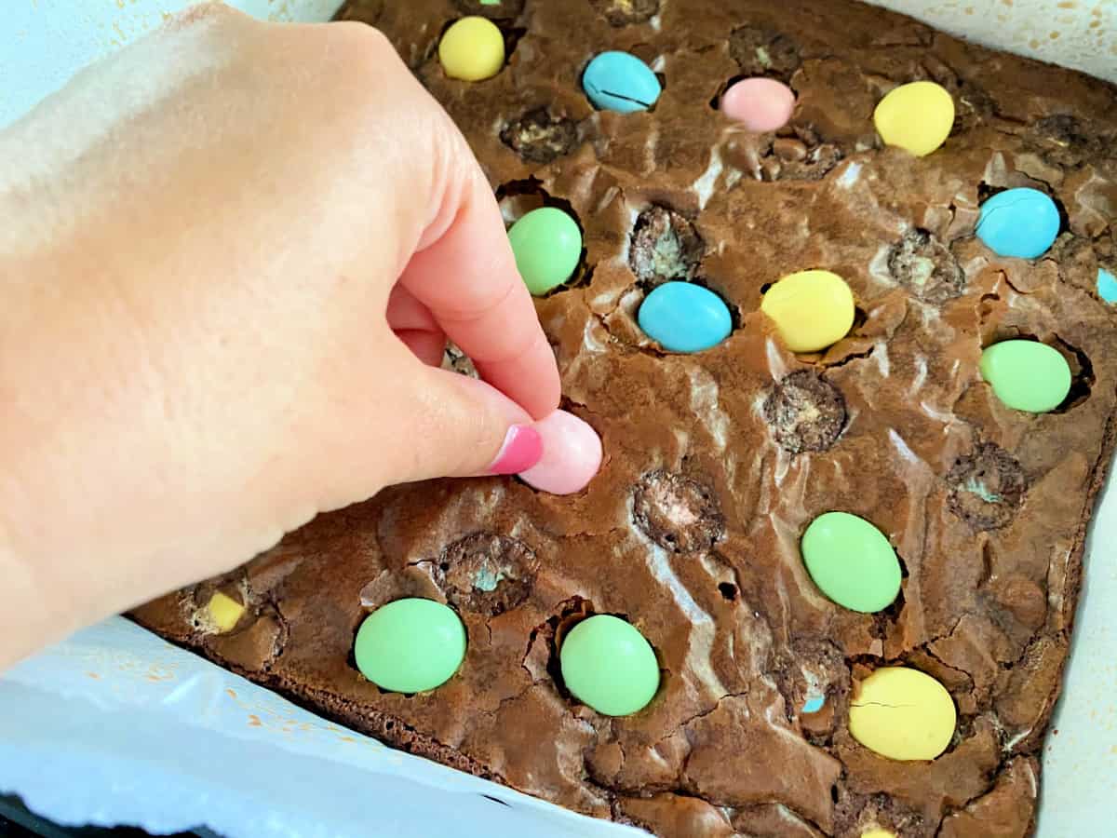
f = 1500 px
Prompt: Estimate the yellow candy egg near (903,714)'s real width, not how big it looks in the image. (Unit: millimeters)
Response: Roughly 19 mm

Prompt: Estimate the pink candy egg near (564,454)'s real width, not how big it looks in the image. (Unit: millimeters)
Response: Roughly 17 mm

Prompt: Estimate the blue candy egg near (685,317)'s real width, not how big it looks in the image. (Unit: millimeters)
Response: Roughly 20 mm

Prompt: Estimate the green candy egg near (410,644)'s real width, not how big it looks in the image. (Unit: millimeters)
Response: Roughly 19 mm

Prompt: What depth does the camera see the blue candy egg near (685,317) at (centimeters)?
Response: Roughly 32.3 cm

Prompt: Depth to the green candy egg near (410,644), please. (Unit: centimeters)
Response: Roughly 30.3 cm

